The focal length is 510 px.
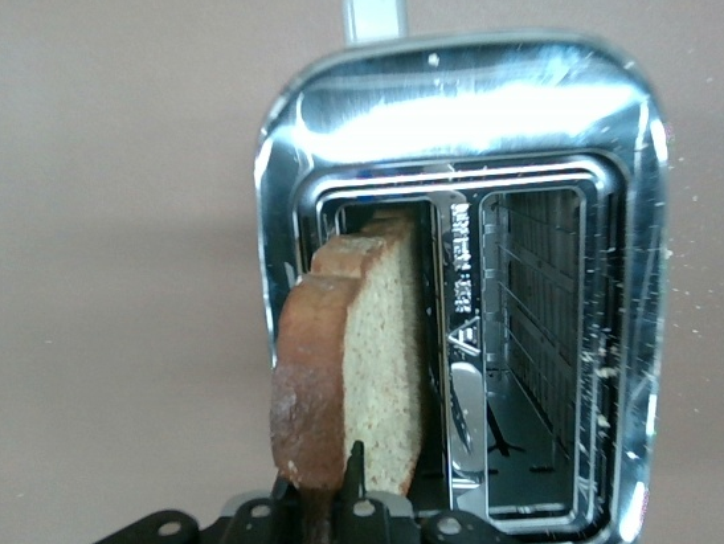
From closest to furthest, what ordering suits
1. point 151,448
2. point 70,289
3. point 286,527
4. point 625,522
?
point 286,527
point 625,522
point 70,289
point 151,448

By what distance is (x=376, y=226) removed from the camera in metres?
0.191

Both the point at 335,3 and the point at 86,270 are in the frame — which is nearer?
the point at 335,3

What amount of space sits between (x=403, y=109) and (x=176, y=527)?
0.449ft

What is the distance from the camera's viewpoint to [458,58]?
6.63 inches

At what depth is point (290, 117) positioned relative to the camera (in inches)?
6.85

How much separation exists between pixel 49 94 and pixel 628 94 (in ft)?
1.169

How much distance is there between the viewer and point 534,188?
0.179 meters

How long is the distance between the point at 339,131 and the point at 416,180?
0.102 ft

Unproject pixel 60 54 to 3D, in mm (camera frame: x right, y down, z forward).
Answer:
(-203, -146, 341)

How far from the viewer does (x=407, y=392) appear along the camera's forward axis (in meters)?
0.185

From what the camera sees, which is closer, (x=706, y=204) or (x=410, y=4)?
(x=410, y=4)

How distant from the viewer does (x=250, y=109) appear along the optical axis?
347 mm

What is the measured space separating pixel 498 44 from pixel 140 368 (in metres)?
0.347

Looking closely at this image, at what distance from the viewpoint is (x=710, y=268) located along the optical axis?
0.366 meters

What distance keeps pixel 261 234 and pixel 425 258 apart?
62 mm

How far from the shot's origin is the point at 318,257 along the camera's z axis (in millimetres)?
156

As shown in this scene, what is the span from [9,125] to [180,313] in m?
0.175

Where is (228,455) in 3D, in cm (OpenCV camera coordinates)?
(-10.8, 14.9, 41.1)

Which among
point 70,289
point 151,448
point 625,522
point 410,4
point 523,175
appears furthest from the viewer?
point 151,448

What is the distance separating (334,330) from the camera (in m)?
0.129

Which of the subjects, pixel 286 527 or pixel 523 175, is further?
pixel 523 175

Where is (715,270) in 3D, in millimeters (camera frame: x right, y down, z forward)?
(253, -1, 366)
